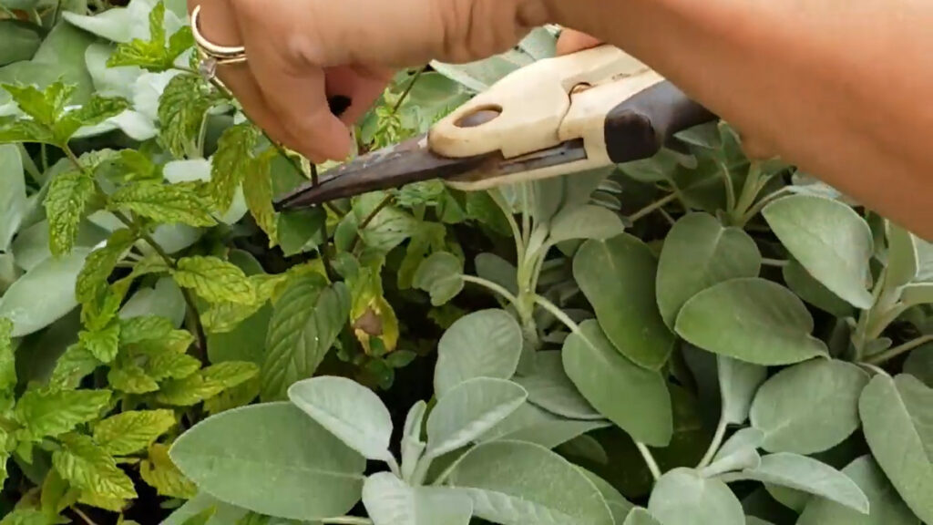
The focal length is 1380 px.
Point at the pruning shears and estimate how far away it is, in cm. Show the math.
Position in the image: (529, 131)
Opposite edges: (275, 201), (678, 89)
Size in the image = √((678 − 275)² + (201 − 89)²) = 418 px
Real size ≈ 13.6 cm
Distance = focal length × real size / size in the image = 1380 × 13.6 / 418 = 44.9 cm
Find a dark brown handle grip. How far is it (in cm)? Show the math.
Position in the image: (651, 121)
Opposite edges: (606, 144), (693, 101)
Size in the image = √((693 − 606)² + (144 − 101)²) = 97 px
Real size ≈ 3.1 cm
Distance = focal length × real size / size in the image = 1380 × 3.1 / 97 = 44.1 cm
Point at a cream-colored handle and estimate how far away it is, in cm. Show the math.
Position in the image: (537, 105)
Opposite edges: (432, 149), (639, 62)
Size in the image = √((639 − 432)² + (149 − 62)²) = 225 px
Real size ≈ 7.4 cm
Distance = focal length × real size / size in the image = 1380 × 7.4 / 225 = 45.4 cm
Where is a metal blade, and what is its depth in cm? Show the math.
Position in the image: (383, 174)
Opposite edges: (274, 203), (498, 153)
Size in the image = √((498 − 274)² + (203 − 153)²) = 230 px
Real size ≈ 7.5 cm
Distance = focal length × real size / size in the image = 1380 × 7.5 / 230 = 45.0 cm
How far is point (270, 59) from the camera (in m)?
0.397
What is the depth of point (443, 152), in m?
0.446
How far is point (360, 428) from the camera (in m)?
0.434
